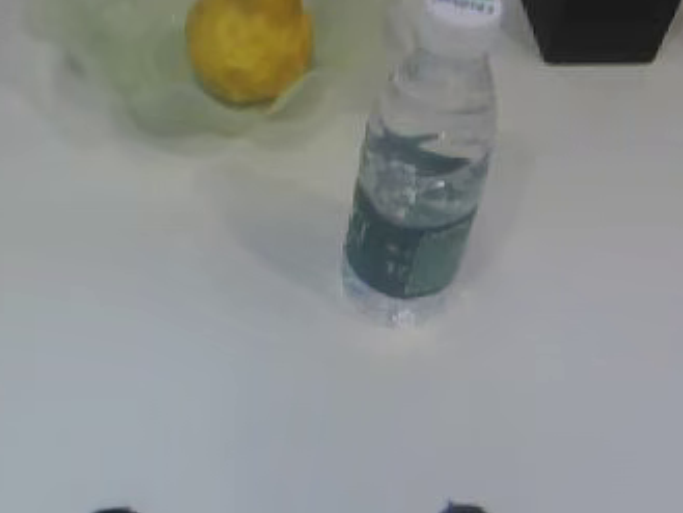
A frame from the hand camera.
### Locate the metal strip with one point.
The camera can't see the metal strip from here.

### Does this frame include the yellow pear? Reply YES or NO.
YES

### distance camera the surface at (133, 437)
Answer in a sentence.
Seen from the camera, the surface at (133, 437) lies at a depth of 45.5 centimeters.

